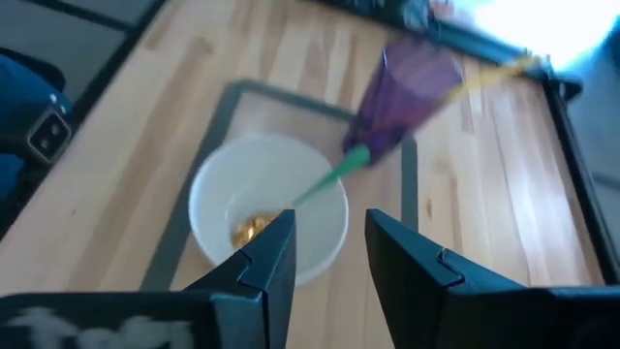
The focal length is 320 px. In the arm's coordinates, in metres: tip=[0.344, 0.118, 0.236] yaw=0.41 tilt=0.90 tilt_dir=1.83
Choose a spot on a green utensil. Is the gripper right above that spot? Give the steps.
Green utensil: pixel (356, 160)
Going straight down, the gripper lands at: (272, 312)
Gap right in the picture: about 0.069 m
Gap up in the picture: about 0.136 m
Picture right, in the arm's axes = (cos(yaw), sin(yaw)) = (cos(0.41), sin(0.41)) = (0.917, 0.399)
Picture up, in the arm's axes = (-sin(yaw), cos(yaw)) = (-0.399, 0.917)
Move = gap right * picture right + gap up * picture up = 0.069 * (0.917, 0.399) + 0.136 * (-0.399, 0.917) = (0.009, 0.152) m
Target = tip + move = (0.344, 0.118) + (0.009, 0.152) = (0.353, 0.270) m
Distance to move = sqrt(0.009^2 + 0.152^2) = 0.152 m
Lined up (within 0.02 m)? 0.152 >= 0.02, so no
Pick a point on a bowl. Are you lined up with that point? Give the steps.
Bowl: pixel (255, 174)
Going straight down, the gripper lands at: (272, 312)
Gap right in the picture: about -0.031 m
Gap up in the picture: about 0.136 m
Picture right, in the arm's axes = (cos(yaw), sin(yaw)) = (cos(0.41), sin(0.41)) = (0.917, 0.399)
Picture up, in the arm's axes = (-sin(yaw), cos(yaw)) = (-0.399, 0.917)
Move = gap right * picture right + gap up * picture up = -0.031 * (0.917, 0.399) + 0.136 * (-0.399, 0.917) = (-0.083, 0.112) m
Target = tip + move = (0.344, 0.118) + (-0.083, 0.112) = (0.261, 0.230) m
Distance to move = sqrt((-0.083)^2 + 0.112^2) = 0.139 m
Lined up (within 0.02 m)? 0.139 >= 0.02, so no
